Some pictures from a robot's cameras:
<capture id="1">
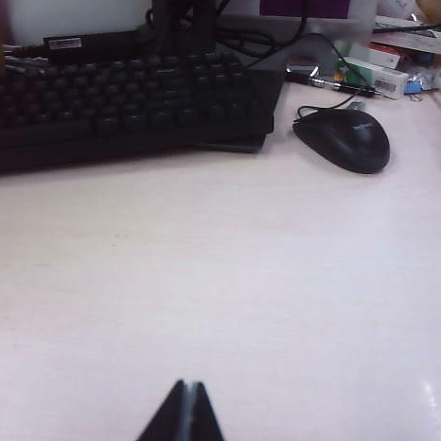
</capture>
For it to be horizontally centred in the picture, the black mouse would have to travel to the left.
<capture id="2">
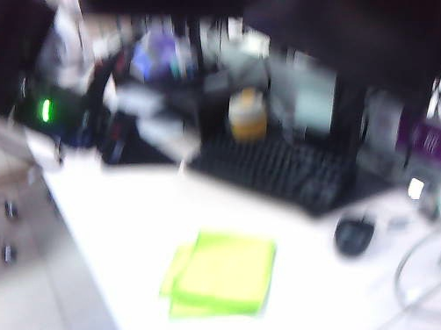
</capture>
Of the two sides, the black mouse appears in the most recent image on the right.
